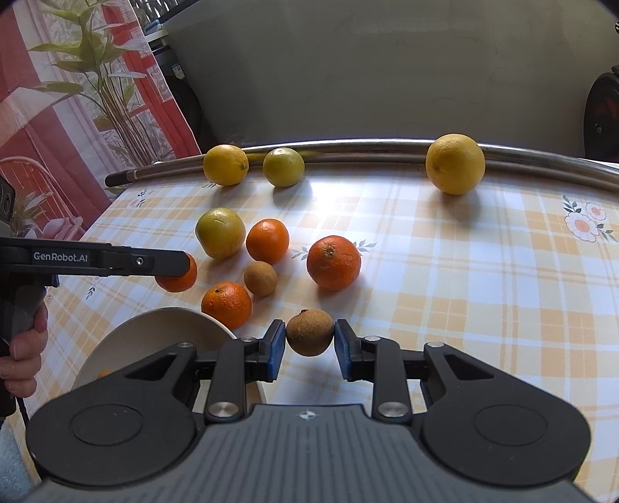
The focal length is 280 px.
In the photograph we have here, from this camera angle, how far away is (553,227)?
0.182 meters

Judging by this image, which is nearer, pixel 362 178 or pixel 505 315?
pixel 505 315

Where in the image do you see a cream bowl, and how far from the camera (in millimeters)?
[155, 329], 206 millimeters

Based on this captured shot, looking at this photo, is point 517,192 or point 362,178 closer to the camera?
point 517,192

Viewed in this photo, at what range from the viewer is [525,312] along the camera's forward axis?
149 millimetres

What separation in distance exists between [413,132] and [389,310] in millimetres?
1261

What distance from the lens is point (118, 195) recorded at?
30.66 inches

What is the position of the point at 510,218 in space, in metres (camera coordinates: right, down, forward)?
(0.175, -0.032, 0.204)

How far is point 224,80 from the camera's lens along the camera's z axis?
131.6 cm

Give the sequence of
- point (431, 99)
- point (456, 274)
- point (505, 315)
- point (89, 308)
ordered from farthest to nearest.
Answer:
1. point (431, 99)
2. point (89, 308)
3. point (456, 274)
4. point (505, 315)

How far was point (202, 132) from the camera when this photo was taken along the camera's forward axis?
151.1cm

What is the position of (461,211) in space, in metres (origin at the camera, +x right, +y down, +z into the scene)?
(0.135, -0.038, 0.226)

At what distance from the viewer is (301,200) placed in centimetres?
30.1

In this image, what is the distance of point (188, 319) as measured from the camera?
0.197 meters

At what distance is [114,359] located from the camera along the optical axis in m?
0.198

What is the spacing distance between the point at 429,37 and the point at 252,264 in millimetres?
1186

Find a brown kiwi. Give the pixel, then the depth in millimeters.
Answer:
[310,337], 128 millimeters

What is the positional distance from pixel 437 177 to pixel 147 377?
9.70 inches

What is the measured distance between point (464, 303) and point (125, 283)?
34.4 cm
